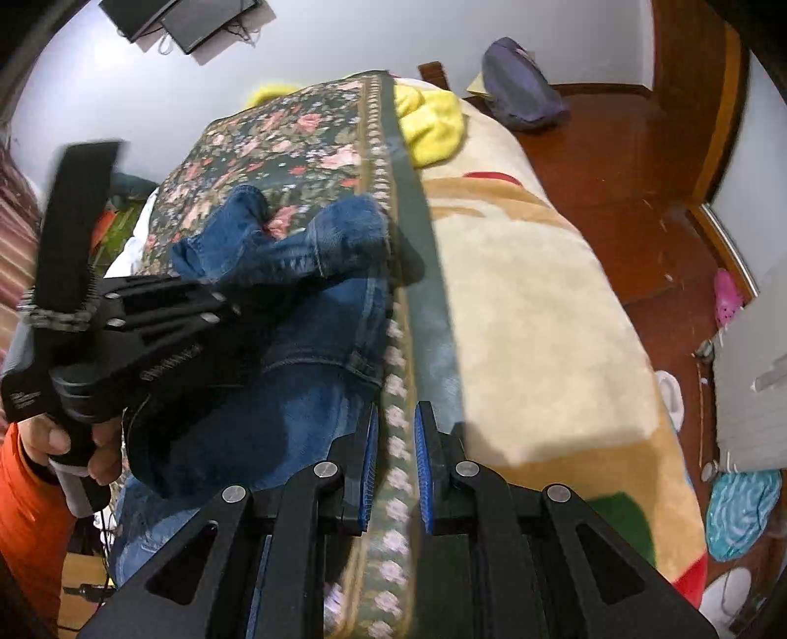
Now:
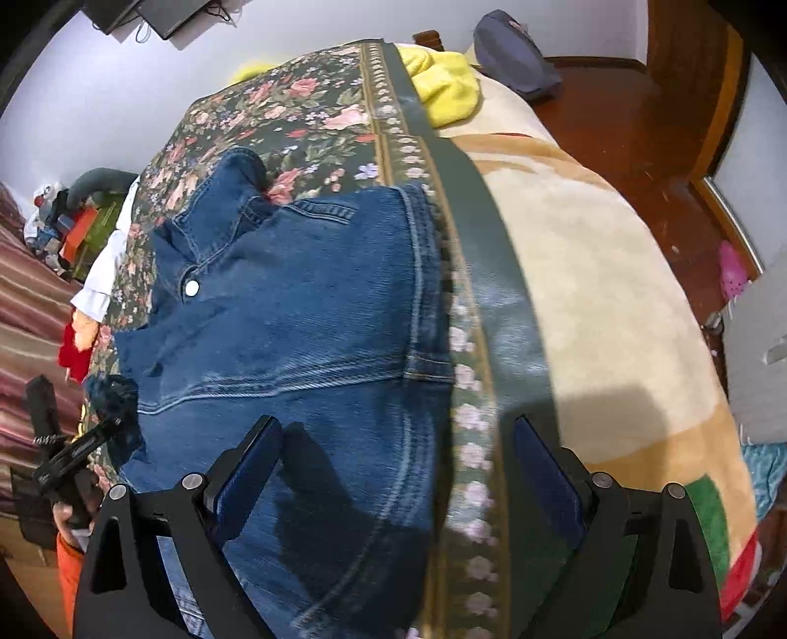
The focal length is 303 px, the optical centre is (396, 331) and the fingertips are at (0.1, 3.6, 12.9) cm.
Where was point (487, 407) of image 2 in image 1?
[409, 409]
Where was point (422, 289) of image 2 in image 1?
[369, 312]
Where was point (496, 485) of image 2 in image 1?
[412, 474]
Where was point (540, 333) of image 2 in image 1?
[455, 353]
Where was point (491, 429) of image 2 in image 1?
[409, 427]
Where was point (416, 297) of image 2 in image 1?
[364, 316]
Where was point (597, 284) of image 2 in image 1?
[517, 315]
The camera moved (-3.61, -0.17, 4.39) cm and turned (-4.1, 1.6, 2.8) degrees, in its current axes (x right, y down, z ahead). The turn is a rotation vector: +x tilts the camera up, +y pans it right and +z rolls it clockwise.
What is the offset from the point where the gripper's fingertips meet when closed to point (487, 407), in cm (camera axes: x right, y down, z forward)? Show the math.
Match in image 1: (409, 409)
Lens distortion: small
Corrected for the turn = (409, 409) rotated by (4.1, -1.6, -2.8) degrees = (404, 386)
Disparity in x = 404 − 487 = -83 px
Pixels from centre = 404 − 396 = 8 px
Depth = (focal length × move right − pixels from centre × move ahead) ÷ disparity = (303 × (-3.61) − 8 × 4.39) ÷ (-83) = (-1093.83 − 35.12) ÷ (-83) = -1128.95 ÷ (-83) = 13.6 cm
Right of the camera ≈ 4.3 cm
Down from the camera ≈ 3.6 cm
Offset = (right, down, depth) − fingertips = (4.3, 3.6, 13.6) − (0.1, 3.6, 12.9) = (4.2, 0.0, 0.7) cm
If I closed now, would that point be between the fingertips? maybe
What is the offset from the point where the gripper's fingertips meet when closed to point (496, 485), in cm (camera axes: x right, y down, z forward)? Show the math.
Match in image 1: (412, 474)
Lens distortion: too large to triangulate
Depth by eye ≈ 11.5 cm
Right of the camera ≈ 4.4 cm
Down from the camera ≈ 6.8 cm
Offset = (right, down, depth) − fingertips = (4.4, 6.8, 11.5) − (0.1, 3.6, 12.9) = (4.3, 3.2, -1.4) cm
If I closed now, would that point be between the fingertips? no
